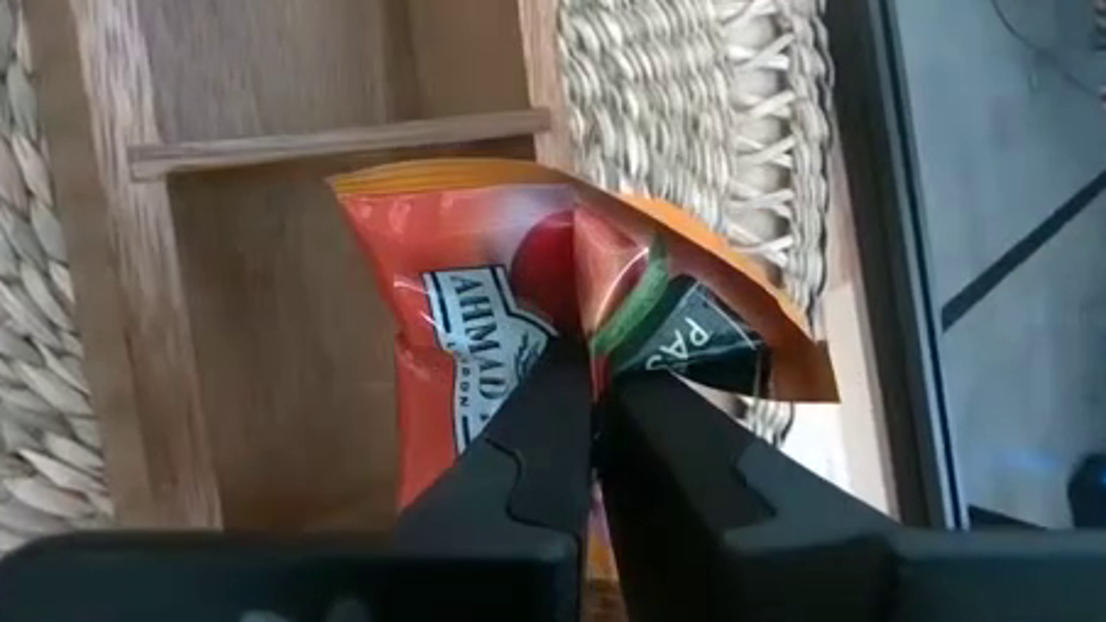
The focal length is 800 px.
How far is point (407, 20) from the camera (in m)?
0.168
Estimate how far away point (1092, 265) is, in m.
2.692
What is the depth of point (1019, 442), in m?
2.366
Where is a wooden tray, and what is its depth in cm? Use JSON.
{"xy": [292, 11], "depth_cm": 15.8}
